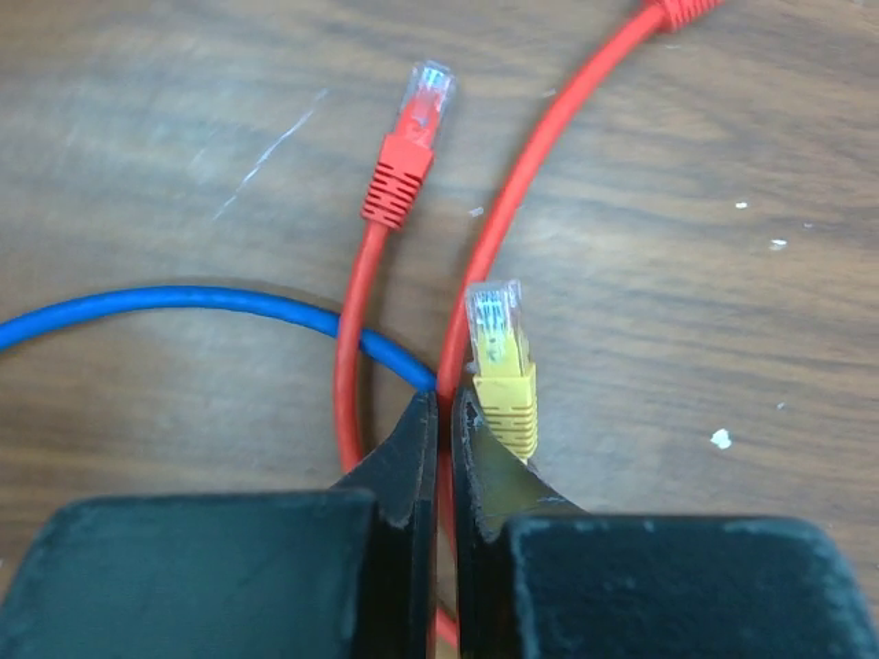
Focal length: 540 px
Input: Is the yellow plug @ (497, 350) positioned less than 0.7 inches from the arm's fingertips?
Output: No.
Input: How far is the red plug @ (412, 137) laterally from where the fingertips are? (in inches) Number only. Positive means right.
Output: -0.3
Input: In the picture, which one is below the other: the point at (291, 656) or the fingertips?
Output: The point at (291, 656).
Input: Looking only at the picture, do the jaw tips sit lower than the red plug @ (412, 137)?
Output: Yes.
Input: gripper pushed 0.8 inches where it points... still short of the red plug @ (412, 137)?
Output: Yes.
